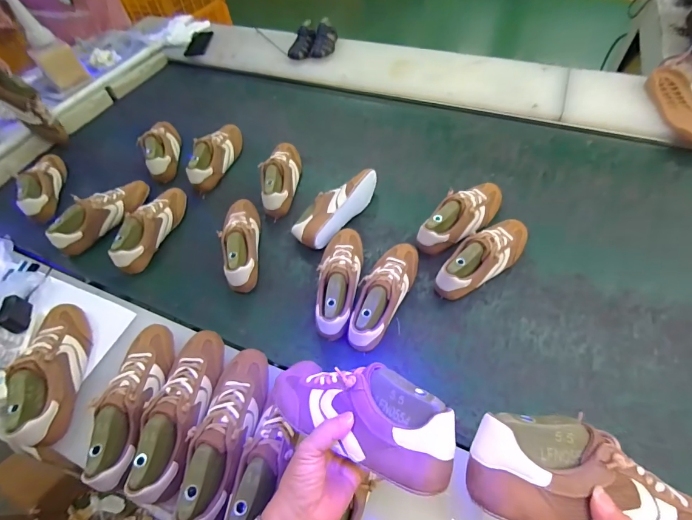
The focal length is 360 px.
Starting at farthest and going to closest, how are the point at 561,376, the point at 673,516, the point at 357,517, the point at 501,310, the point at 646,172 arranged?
the point at 646,172, the point at 501,310, the point at 561,376, the point at 357,517, the point at 673,516

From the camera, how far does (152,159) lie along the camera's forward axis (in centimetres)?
90.6

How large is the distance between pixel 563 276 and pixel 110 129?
1.31 metres

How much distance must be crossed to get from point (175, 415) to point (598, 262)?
0.81 m

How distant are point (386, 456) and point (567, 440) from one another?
0.16m

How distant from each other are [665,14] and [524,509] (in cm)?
184.4

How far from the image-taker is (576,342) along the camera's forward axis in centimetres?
63.7

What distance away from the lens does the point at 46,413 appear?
537 millimetres

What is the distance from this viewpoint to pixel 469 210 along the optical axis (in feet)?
2.40

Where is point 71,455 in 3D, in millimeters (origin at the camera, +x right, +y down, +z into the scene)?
(-435, 309, 569)

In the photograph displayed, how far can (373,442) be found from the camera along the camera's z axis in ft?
1.12

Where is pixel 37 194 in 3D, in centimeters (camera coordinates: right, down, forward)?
(-75.2, -15.9, 87.8)

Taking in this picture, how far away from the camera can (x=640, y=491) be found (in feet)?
0.98

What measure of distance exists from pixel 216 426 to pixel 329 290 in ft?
0.89

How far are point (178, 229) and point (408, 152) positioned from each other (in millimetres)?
612

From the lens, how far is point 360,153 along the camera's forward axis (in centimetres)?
95.1

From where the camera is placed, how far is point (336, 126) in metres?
1.02

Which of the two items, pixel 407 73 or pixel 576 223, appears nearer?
pixel 576 223

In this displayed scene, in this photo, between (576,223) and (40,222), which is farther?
(40,222)

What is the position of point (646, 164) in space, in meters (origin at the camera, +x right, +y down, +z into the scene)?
(0.734, -0.232, 0.878)

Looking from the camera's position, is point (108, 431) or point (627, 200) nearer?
point (108, 431)

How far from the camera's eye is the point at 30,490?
1037mm

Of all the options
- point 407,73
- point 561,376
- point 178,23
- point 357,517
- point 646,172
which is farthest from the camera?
point 178,23
